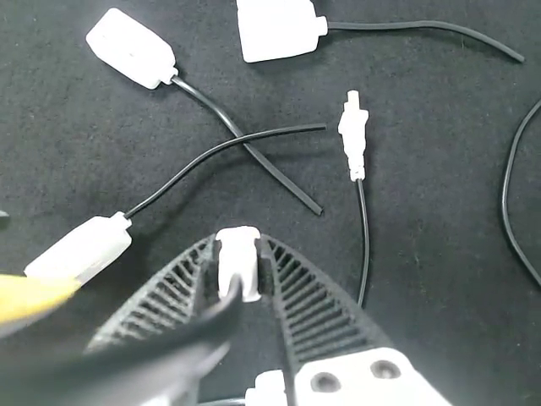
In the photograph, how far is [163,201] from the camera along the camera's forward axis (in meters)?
0.236

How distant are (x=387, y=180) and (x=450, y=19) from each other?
122mm

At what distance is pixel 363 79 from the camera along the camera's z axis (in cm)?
24.8

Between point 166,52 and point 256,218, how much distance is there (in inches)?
4.76

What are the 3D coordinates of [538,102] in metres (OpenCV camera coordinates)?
(0.165, -0.057, 0.231)

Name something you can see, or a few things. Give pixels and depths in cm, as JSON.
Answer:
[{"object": "loose white plug", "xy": [352, 135], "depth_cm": 22.5}, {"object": "white two-prong plug", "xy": [237, 270], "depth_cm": 12.1}]

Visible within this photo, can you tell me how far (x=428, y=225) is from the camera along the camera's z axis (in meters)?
0.221

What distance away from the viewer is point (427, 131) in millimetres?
236

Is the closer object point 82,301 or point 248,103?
point 82,301

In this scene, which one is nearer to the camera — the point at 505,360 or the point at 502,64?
the point at 505,360

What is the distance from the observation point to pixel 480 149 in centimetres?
23.1

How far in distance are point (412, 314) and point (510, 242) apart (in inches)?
2.63

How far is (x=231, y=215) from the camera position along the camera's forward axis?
23.0 centimetres

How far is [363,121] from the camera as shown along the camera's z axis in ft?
0.741

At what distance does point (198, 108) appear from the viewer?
251 mm

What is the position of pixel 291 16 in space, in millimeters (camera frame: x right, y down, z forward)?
(16, -112, 240)

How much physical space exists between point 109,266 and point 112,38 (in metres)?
0.142

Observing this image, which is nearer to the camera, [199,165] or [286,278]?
[286,278]
